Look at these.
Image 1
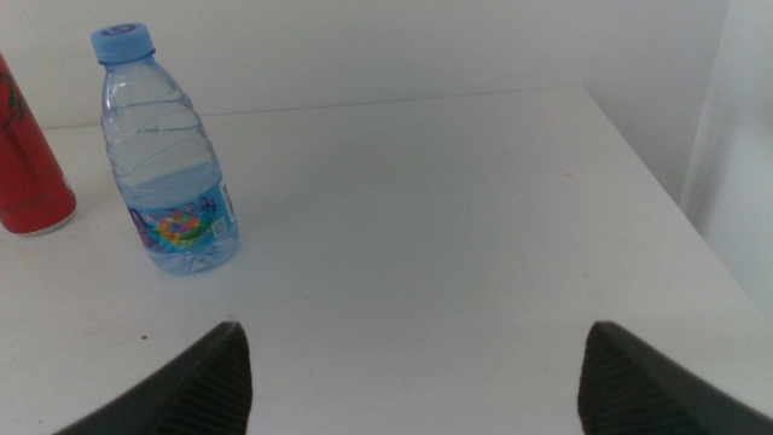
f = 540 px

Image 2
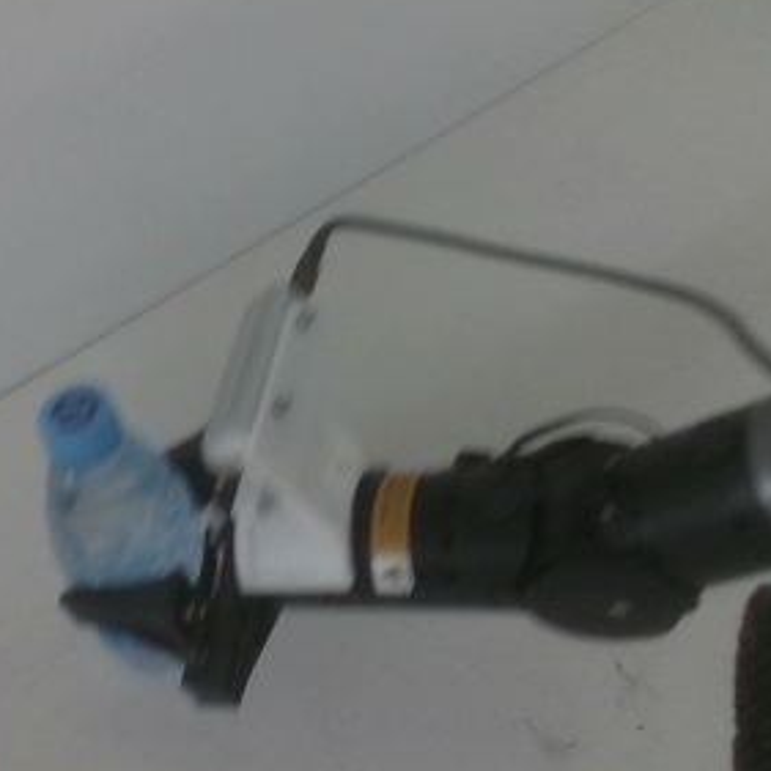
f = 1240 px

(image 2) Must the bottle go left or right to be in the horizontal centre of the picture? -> Right
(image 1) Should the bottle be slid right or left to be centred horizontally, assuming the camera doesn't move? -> Right
